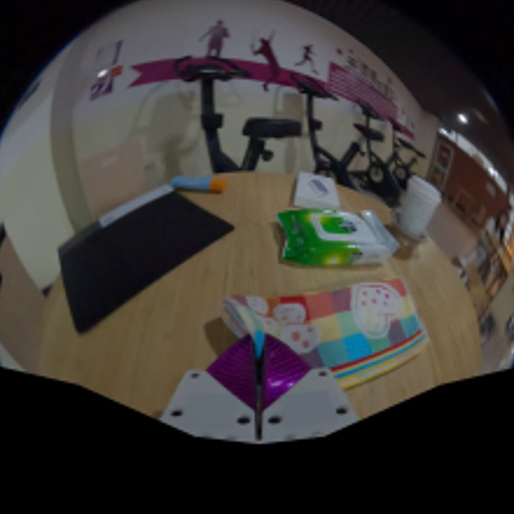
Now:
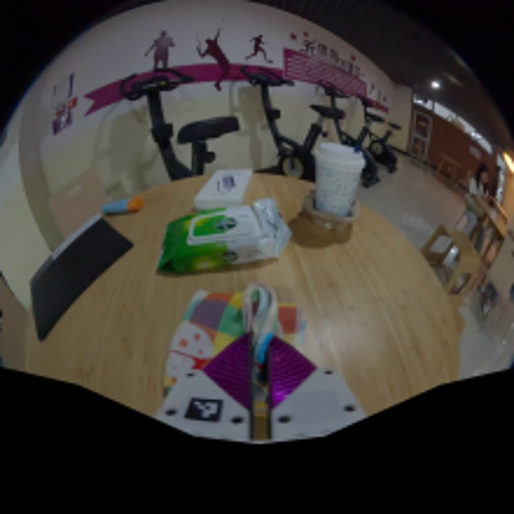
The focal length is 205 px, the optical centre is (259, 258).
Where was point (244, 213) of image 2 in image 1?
[357, 220]
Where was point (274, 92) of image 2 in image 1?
[317, 103]
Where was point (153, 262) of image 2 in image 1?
[270, 250]
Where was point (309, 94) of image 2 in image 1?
[347, 111]
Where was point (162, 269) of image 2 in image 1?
[288, 259]
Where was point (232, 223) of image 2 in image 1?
[353, 226]
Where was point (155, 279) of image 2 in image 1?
[280, 267]
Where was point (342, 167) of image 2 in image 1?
[428, 199]
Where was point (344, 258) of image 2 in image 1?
[420, 271]
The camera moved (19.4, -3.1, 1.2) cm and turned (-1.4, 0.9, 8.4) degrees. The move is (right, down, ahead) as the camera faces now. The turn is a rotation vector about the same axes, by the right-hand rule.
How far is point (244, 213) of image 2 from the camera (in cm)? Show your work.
In image 1: (357, 220)
Lens distortion: too large to triangulate
Depth ≈ 34.2 cm
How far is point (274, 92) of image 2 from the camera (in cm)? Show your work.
In image 1: (317, 103)
Lens distortion: too large to triangulate
Depth ≈ 181.5 cm
